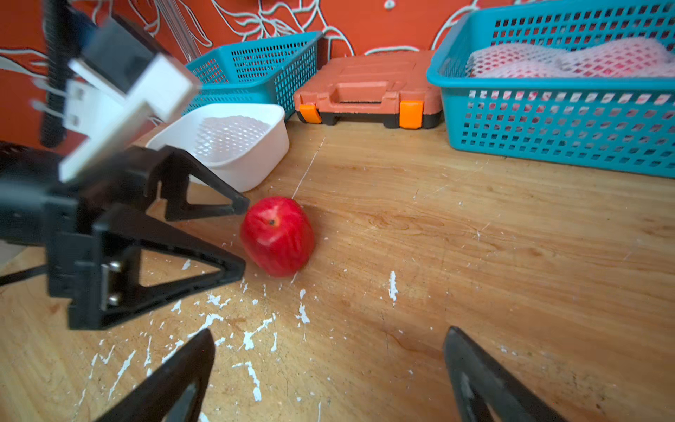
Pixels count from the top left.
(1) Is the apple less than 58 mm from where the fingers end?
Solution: no
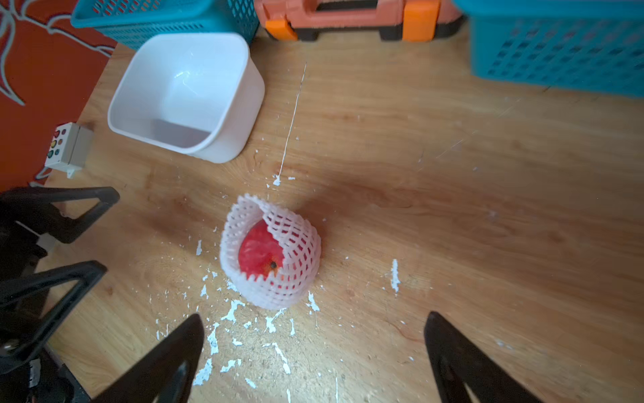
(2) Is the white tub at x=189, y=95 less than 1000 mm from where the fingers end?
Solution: yes
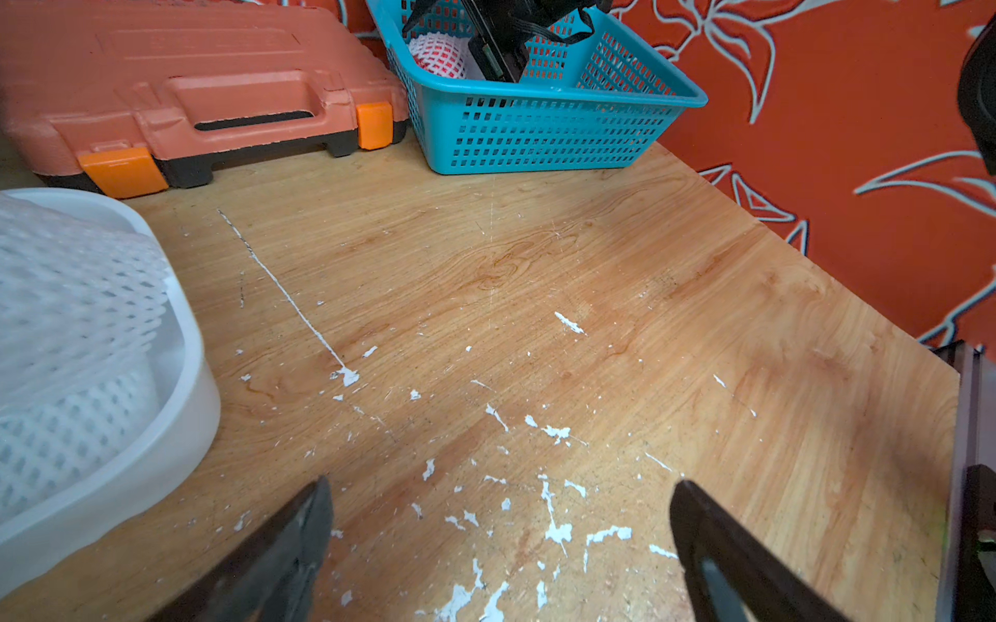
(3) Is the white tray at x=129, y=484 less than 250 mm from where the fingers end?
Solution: yes
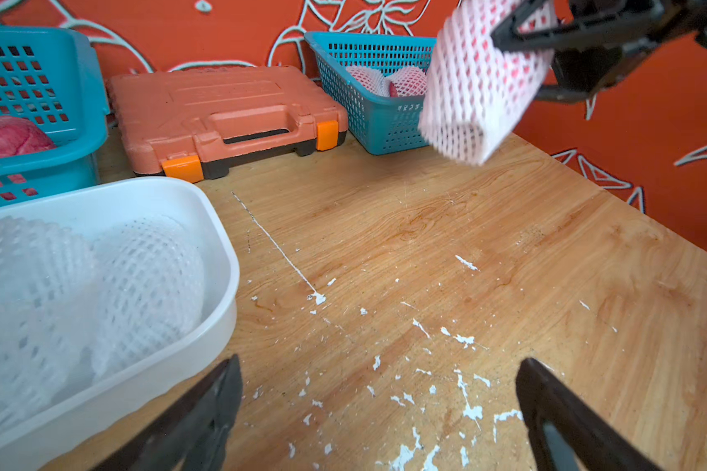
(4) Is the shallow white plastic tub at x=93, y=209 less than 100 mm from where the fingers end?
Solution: no
